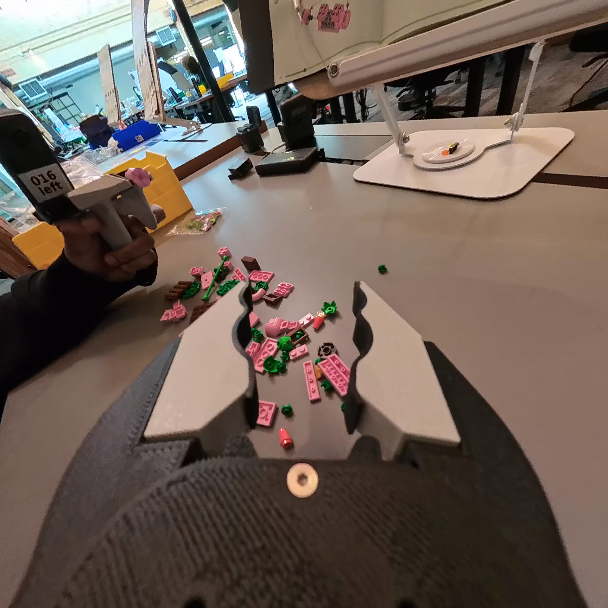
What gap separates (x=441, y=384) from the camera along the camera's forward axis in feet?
0.244

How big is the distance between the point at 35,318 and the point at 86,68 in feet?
22.452

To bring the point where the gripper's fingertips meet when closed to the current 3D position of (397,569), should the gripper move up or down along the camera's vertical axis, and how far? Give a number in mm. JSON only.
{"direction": "down", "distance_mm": 56}

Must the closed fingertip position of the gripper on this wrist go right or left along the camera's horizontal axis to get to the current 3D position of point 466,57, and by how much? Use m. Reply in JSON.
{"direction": "right", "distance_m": 0.138}

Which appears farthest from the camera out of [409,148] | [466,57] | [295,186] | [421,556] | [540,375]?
[295,186]

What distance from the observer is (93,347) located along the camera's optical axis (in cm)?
31.7

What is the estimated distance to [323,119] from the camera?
8.677 ft

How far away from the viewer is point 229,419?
0.067 m

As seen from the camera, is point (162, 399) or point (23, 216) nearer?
point (162, 399)

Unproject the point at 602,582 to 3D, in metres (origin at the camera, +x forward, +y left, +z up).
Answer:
(0.100, -0.117, -0.109)

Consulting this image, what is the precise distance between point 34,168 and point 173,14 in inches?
264.25

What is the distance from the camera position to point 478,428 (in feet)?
0.207

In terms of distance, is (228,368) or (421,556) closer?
(421,556)

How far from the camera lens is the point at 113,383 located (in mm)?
264

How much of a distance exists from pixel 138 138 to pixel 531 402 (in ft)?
7.484

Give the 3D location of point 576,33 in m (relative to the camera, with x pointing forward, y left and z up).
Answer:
(1.228, -1.311, 1.301)

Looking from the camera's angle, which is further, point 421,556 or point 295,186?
point 295,186

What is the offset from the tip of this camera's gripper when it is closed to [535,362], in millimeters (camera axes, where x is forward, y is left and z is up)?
(5, -143, -50)

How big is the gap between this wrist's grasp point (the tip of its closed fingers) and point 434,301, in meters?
0.122

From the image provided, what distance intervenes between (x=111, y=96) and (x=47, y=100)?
14.658 feet

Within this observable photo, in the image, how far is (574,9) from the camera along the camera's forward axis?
6.65 inches

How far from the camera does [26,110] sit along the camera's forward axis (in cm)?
429.3

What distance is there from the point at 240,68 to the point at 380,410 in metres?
6.625

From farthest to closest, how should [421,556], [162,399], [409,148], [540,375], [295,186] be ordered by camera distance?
[295,186]
[409,148]
[540,375]
[162,399]
[421,556]

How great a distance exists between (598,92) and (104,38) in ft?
22.219

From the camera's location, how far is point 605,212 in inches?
8.43

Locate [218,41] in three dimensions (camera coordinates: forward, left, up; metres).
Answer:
(4.724, 1.580, 4.864)
